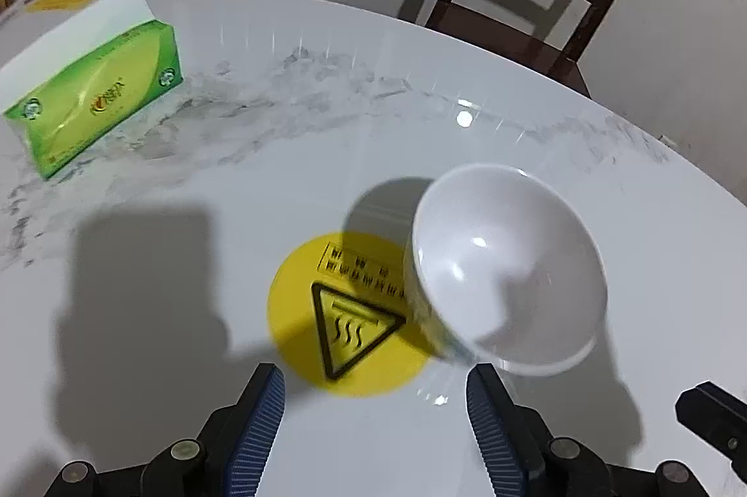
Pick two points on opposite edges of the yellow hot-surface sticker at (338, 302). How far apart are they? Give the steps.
True size ≈ 9.6 cm
Edges: (320, 236), (365, 394)
Apparent size = √((365 − 320)² + (394 − 236)²) = 164 px
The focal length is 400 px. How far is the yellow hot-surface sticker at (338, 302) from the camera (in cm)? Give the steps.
Distance from the camera = focal length × true size / apparent size = 400 × 9.6 / 164 = 23.4 cm
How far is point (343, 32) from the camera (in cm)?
33.7
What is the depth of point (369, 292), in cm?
22.9
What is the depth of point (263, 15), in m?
0.33
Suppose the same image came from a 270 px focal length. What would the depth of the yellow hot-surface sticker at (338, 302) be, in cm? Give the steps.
Distance from the camera = focal length × true size / apparent size = 270 × 9.6 / 164 = 15.8 cm
